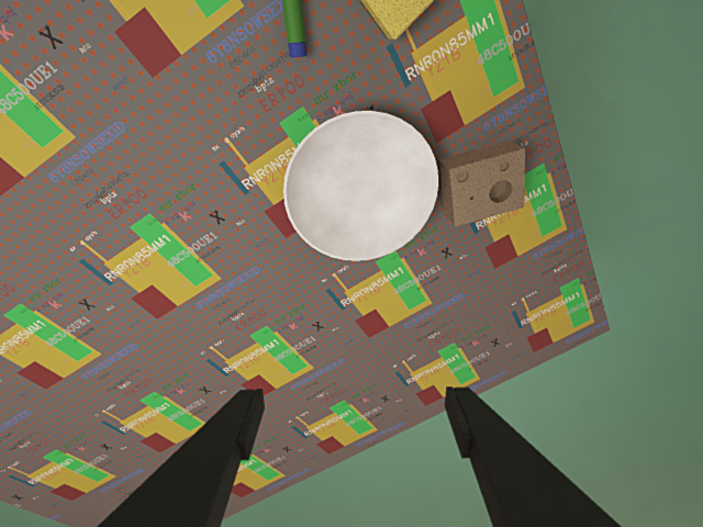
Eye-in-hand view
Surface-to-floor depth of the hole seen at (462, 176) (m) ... 0.005
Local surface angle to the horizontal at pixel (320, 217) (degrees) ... 33
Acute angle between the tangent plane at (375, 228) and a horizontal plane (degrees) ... 33
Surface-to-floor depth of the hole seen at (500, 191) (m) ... 0.016
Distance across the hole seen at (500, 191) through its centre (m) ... 0.030
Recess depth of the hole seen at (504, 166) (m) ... 0.004
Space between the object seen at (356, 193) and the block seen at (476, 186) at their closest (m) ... 0.014
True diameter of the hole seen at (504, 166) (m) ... 0.012
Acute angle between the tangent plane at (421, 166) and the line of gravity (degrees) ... 44
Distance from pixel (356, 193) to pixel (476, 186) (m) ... 0.150
